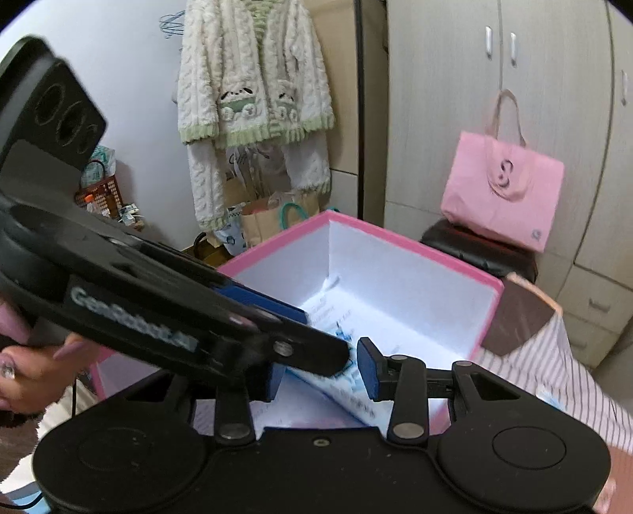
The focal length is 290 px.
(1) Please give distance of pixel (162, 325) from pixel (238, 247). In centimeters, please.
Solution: Looks like 133.7 centimeters.
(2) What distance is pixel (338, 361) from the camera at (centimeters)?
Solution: 11.5 centimeters from the camera.
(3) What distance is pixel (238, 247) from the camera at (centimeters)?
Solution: The camera is 134.5 centimeters from pixel (238, 247).
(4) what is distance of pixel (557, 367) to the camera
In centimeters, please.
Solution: That's 30.7 centimeters.
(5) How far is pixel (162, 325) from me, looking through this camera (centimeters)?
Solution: It's about 6.3 centimeters away.
